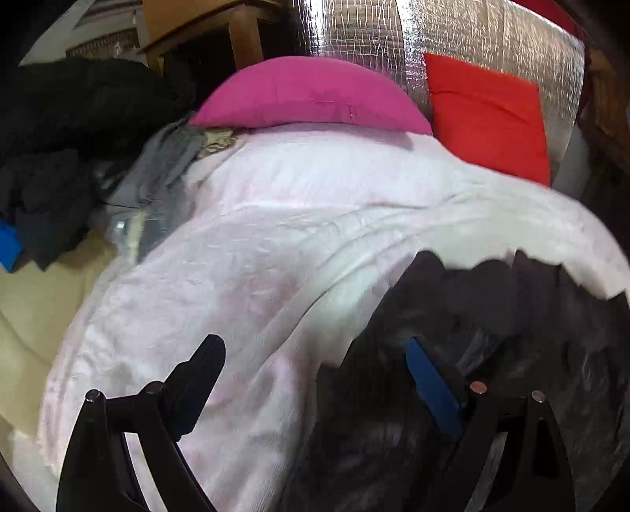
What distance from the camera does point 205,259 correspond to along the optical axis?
309 millimetres

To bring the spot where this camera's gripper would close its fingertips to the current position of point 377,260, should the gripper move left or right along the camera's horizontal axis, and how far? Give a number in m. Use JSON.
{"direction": "right", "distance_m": 0.072}

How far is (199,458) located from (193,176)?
0.435 m

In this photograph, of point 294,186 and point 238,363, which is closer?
point 238,363

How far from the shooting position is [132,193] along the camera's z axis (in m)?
0.291

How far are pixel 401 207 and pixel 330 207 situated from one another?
108mm

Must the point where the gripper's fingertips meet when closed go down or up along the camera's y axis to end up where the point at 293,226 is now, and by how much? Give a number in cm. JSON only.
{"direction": "up", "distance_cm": 9.6}

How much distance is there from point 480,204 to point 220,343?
41.6 centimetres

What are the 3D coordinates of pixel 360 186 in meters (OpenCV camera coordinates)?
(0.072, -0.131, 0.357)

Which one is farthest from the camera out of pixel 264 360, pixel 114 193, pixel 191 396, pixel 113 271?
pixel 113 271

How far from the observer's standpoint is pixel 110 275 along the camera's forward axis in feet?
1.057

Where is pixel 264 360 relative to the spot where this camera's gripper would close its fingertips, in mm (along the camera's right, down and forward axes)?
(-43, 44, 67)

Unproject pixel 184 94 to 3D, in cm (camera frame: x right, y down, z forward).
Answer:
(-28.3, -38.4, 36.9)

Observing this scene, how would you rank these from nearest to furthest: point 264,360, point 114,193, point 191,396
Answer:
point 191,396 < point 264,360 < point 114,193

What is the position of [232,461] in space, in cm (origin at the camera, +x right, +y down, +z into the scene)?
(-6.5, 15.4, 14.1)

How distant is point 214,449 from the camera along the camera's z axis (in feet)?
0.487

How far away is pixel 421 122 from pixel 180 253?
0.424 meters

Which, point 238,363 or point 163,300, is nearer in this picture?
point 238,363

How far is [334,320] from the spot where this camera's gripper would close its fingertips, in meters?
0.094

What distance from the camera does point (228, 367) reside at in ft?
0.647

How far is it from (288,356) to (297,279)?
0.300ft

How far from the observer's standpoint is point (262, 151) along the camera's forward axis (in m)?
0.381

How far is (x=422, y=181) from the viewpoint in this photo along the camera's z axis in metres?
0.342

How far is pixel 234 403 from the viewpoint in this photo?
0.174m

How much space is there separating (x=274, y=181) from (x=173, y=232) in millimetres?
199

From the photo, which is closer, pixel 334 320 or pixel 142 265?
pixel 334 320

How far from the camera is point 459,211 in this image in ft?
1.043
